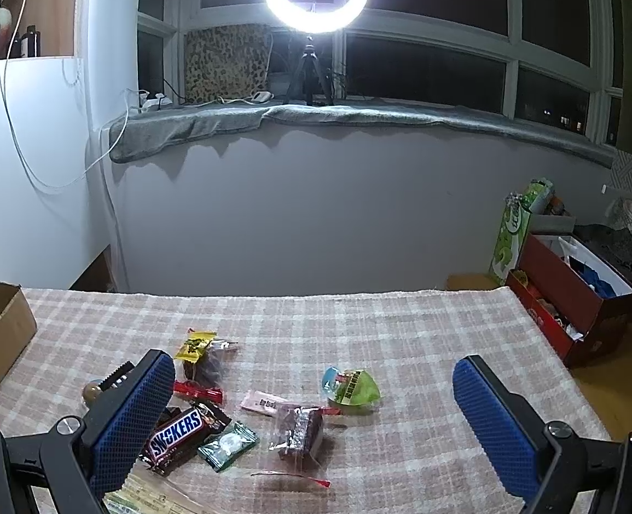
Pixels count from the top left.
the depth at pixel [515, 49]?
1223 mm

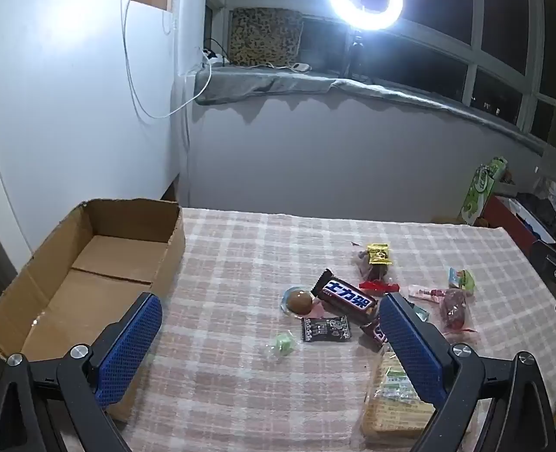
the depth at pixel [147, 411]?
166 mm

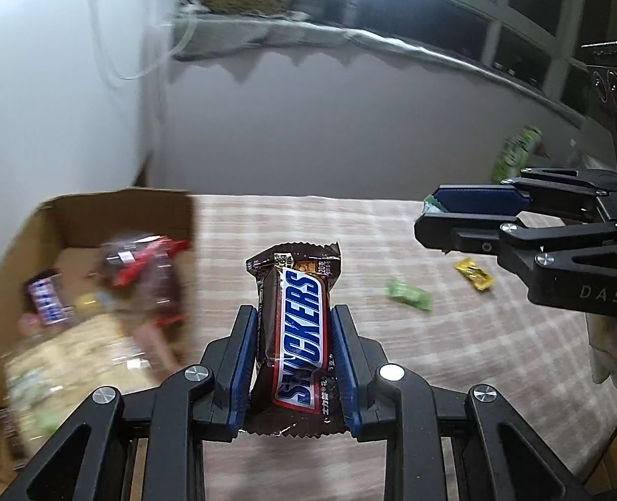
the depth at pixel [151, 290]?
196 mm

